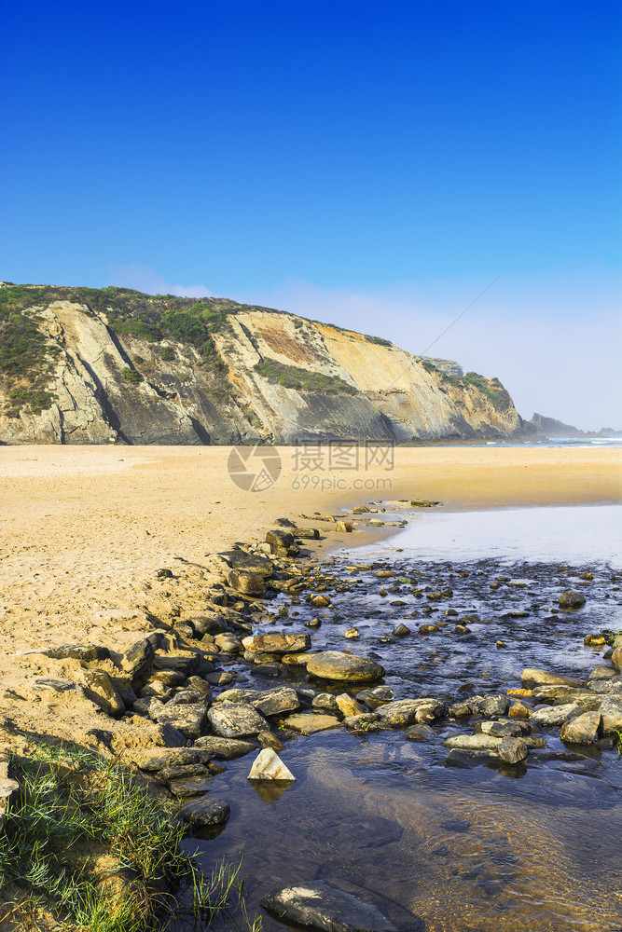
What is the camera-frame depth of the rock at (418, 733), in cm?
533.2
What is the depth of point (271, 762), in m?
4.652
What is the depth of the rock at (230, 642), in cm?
782.0
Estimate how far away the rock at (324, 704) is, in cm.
604.3
